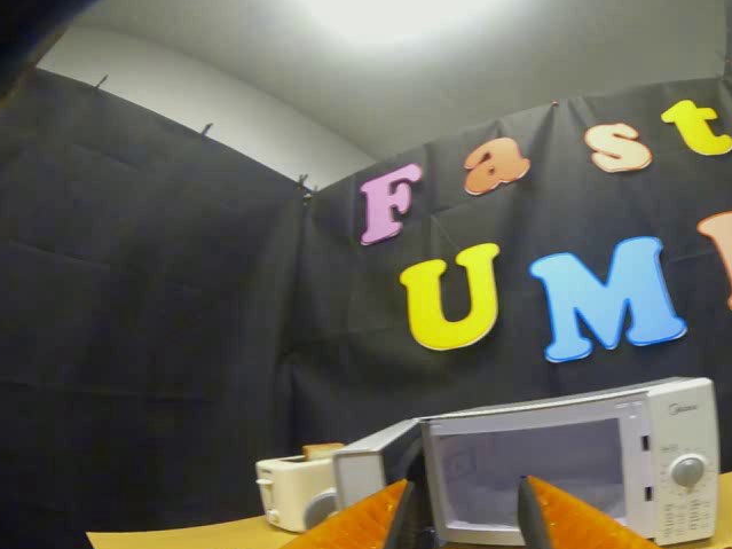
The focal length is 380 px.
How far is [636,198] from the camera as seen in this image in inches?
30.73

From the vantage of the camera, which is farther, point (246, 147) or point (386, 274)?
point (246, 147)

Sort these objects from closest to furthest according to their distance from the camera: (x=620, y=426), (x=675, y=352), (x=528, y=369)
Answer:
(x=620, y=426) < (x=675, y=352) < (x=528, y=369)

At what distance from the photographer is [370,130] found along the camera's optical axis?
2636 millimetres

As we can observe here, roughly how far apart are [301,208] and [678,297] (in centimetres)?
145.4

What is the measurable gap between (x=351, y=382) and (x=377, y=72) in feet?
6.912

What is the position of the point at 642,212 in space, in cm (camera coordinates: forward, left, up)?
(75.5, -67.2, 21.4)

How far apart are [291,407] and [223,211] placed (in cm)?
82.8

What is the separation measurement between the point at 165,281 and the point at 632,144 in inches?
57.97

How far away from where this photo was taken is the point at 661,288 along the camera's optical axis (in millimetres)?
646

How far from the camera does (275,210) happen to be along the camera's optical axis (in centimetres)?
152.1

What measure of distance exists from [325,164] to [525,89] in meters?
1.405

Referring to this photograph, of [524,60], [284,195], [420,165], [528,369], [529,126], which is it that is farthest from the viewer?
[524,60]

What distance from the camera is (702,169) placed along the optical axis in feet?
2.248

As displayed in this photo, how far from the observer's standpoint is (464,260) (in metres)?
1.024

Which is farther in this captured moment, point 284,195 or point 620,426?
point 284,195

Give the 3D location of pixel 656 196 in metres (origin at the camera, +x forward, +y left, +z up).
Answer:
(0.746, -0.722, 0.274)

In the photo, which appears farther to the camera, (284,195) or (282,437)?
(284,195)

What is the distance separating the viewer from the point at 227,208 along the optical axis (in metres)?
1.345

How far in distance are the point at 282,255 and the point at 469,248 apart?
0.736 meters

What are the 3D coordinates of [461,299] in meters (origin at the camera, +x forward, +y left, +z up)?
(0.975, -0.252, -0.075)

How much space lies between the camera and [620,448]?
0.282 metres

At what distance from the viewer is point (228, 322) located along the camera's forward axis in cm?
116.4
